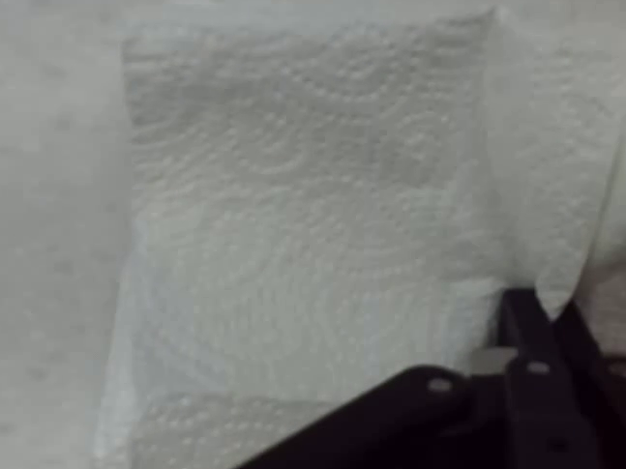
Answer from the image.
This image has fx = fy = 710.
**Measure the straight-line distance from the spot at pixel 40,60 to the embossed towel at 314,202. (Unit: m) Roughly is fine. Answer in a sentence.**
The distance of the spot at pixel 40,60 from the embossed towel at 314,202 is about 0.07 m.

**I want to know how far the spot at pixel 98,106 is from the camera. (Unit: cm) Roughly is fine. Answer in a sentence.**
Relative to the camera, the spot at pixel 98,106 sits at a depth of 16 cm.

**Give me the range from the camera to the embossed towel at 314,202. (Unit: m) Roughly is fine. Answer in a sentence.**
The embossed towel at 314,202 lies at roughly 0.16 m from the camera.

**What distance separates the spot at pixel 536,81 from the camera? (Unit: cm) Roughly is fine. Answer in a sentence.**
Seen from the camera, the spot at pixel 536,81 lies at a depth of 14 cm.

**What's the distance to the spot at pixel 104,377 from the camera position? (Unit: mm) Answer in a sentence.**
From where the picture was taken, the spot at pixel 104,377 is about 183 mm away.

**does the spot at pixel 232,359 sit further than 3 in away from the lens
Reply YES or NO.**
YES

